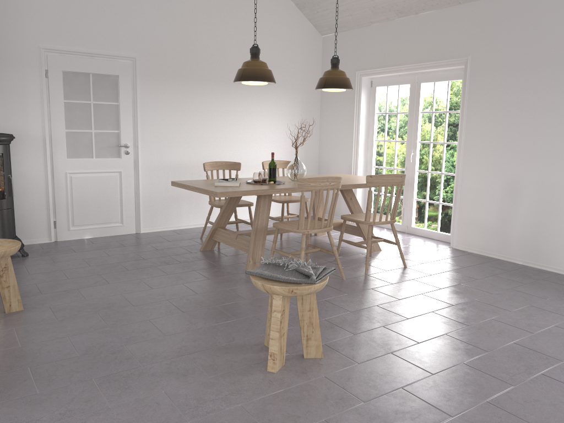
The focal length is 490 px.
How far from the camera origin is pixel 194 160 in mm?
6230

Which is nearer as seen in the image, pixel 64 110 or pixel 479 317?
pixel 479 317

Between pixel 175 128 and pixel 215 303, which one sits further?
pixel 175 128

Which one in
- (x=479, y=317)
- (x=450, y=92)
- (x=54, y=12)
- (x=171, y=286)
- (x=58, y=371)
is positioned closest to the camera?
(x=58, y=371)

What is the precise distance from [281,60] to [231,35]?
0.83 metres

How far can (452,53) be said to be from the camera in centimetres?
535

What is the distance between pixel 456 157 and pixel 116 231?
4.07 m

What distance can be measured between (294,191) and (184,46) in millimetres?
2649

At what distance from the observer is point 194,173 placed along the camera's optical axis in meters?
6.26

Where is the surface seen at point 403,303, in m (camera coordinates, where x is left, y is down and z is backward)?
(-0.91, 0.69, -3.67)

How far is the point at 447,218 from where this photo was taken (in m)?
5.82

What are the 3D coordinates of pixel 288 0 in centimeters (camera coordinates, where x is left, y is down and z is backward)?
(-9, -288, -669)

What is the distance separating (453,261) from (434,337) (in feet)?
6.68

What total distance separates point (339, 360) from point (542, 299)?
2.05 meters

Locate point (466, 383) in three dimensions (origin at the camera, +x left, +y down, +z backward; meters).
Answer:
(-0.95, 0.88, -2.51)

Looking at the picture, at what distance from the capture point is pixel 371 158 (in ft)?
22.1

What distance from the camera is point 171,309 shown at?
136 inches

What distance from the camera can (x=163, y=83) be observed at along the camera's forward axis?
5.86 metres

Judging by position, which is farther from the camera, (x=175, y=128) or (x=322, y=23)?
(x=322, y=23)

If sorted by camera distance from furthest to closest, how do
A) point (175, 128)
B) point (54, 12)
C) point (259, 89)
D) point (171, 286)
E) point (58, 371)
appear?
point (259, 89)
point (175, 128)
point (54, 12)
point (171, 286)
point (58, 371)

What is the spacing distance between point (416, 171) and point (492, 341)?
3381 mm

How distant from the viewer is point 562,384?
251 centimetres

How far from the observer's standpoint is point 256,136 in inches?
264
